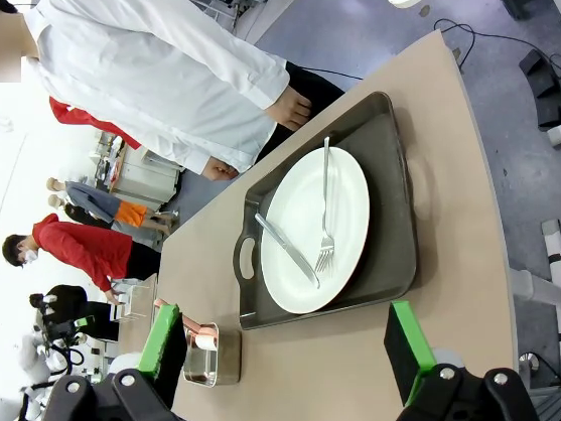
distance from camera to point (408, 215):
0.403 m
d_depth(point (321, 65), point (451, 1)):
0.894 m
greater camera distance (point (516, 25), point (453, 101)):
point (516, 25)
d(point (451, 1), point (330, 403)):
1.785 m
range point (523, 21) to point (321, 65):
1.434 m
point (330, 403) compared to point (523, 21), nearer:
point (330, 403)
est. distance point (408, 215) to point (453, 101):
0.155 m
